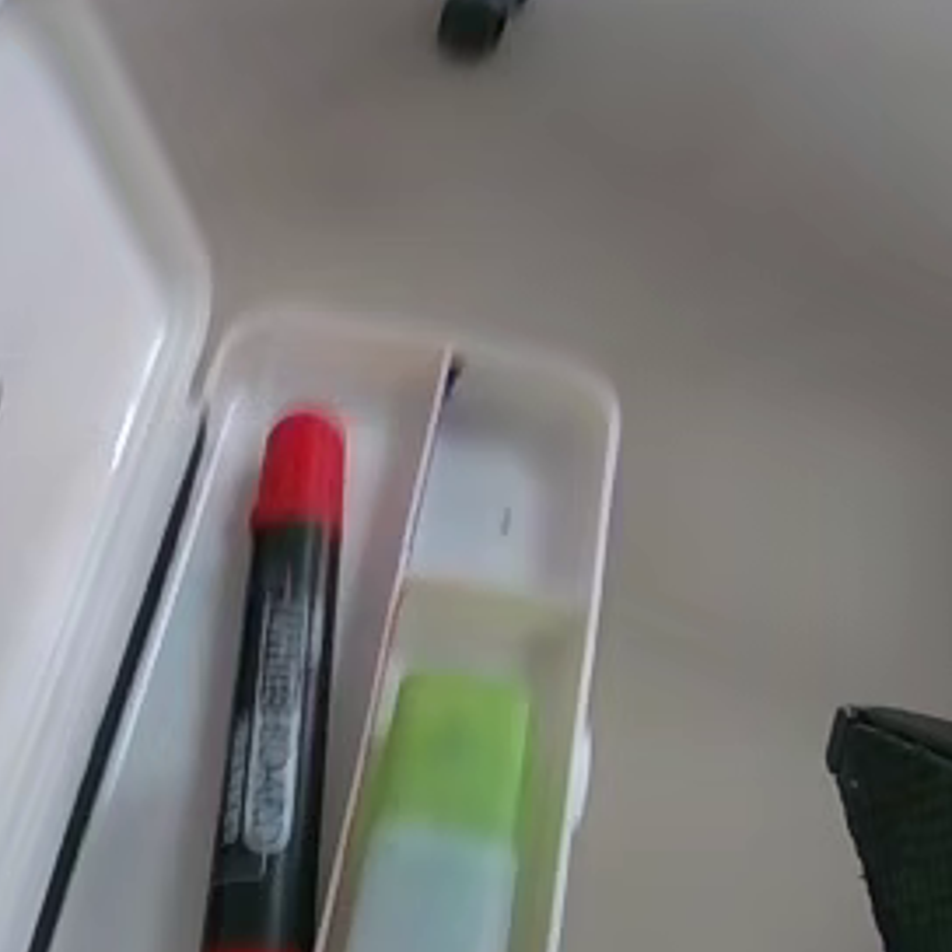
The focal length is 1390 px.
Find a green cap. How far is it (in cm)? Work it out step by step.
Position in the image: (453, 754)
Endpoints: (388, 745), (523, 762)
Size in the image = √((523 − 388)² + (762 − 745)²) = 136 px
Actual size ≈ 2.3 cm
Depth = focal length × actual size ÷ size in the image = 1390 × 2.3 ÷ 136 = 23.5 cm
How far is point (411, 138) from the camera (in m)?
0.337
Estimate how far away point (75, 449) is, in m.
0.254
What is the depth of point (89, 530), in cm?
25.7
